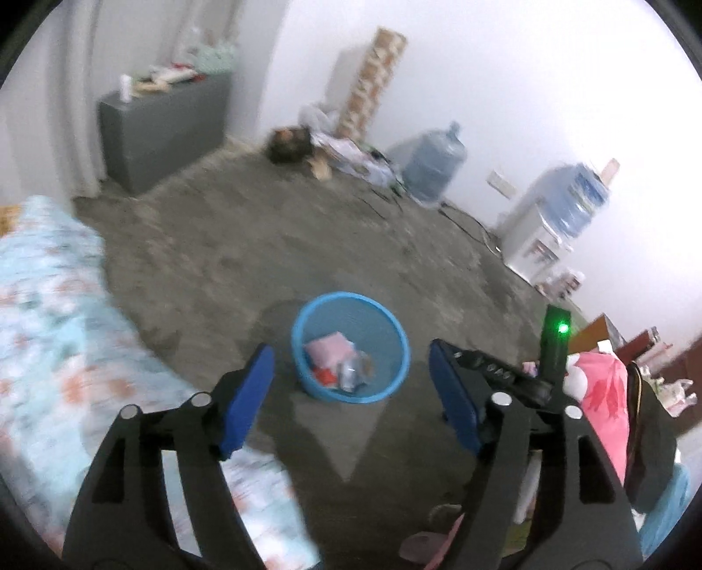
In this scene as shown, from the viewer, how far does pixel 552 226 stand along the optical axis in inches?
45.15

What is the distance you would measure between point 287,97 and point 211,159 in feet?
1.650

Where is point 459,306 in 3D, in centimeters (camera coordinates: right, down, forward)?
(43.6, 10.3, 102.1)

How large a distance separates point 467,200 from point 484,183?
0.151m

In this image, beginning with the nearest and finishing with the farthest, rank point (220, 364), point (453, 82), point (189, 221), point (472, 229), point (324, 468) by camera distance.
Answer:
point (324, 468)
point (220, 364)
point (189, 221)
point (453, 82)
point (472, 229)

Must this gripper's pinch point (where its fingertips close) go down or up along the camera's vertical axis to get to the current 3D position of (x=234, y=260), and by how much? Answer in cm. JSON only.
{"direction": "up", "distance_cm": 10.2}

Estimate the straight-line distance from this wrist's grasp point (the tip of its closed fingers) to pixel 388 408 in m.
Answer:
0.650

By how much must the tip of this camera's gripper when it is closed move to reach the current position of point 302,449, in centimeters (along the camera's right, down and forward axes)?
(-11.8, 37.4, 42.5)

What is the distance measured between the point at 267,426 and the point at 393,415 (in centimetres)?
34.1

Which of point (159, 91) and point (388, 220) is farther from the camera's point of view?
point (388, 220)

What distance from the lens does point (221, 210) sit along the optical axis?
94.7 cm

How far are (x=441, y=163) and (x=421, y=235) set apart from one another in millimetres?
403

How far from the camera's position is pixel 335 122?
1333 millimetres

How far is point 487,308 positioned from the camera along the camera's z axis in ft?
3.528

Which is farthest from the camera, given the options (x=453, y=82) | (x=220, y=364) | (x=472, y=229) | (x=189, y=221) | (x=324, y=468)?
(x=472, y=229)

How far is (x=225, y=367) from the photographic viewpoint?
24.88 inches

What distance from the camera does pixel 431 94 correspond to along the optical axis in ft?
3.656

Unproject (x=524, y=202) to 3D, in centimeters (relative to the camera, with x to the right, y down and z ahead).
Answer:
(102.6, -46.5, 130.3)

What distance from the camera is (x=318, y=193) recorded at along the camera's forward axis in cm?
117.9

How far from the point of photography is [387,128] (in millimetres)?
1340

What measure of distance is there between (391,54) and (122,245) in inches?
56.86

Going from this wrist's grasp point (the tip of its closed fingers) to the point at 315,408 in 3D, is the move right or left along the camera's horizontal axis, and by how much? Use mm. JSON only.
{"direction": "left", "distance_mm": 90}

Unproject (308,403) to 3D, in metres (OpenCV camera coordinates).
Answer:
(-0.110, 0.315, 0.635)

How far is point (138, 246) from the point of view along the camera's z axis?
739 millimetres

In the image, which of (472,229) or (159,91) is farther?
(472,229)

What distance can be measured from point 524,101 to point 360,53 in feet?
3.023

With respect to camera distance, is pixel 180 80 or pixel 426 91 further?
pixel 426 91
